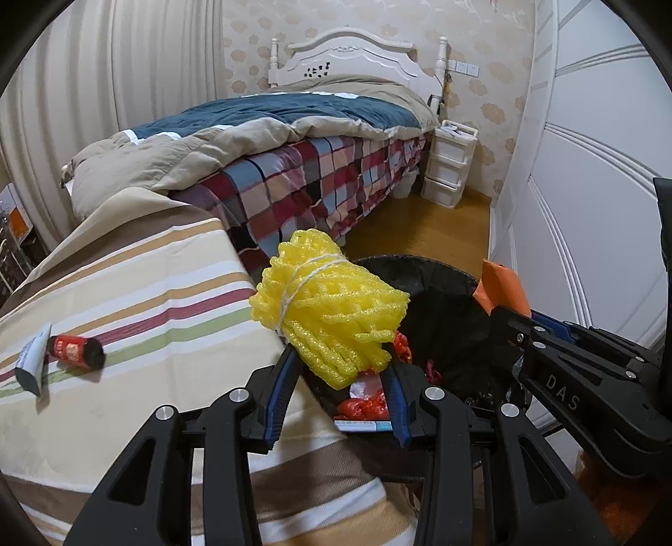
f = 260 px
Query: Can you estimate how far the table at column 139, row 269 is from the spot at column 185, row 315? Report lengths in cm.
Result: 9.1
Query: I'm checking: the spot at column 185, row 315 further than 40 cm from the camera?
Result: Nope.
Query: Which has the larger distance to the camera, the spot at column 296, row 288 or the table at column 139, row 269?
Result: table at column 139, row 269
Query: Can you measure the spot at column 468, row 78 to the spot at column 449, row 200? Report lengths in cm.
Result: 97.6
